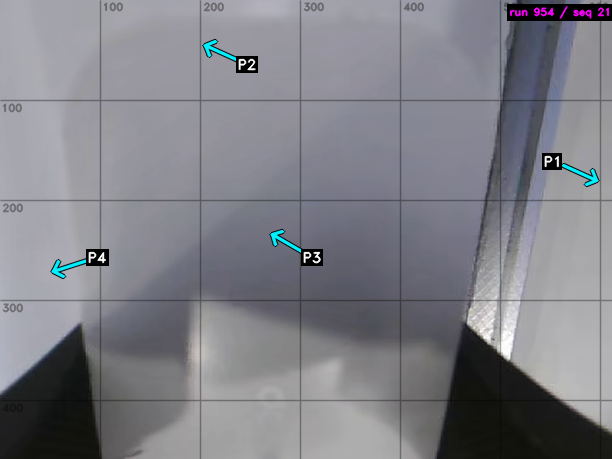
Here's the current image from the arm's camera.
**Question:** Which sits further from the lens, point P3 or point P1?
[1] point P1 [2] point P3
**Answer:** [1]

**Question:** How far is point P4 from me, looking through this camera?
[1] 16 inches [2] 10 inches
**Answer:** [2]

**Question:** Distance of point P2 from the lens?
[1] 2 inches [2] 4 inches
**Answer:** [2]

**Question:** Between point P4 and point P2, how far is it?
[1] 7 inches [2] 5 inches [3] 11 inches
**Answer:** [1]

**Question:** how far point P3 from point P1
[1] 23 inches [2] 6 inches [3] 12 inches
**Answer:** [2]

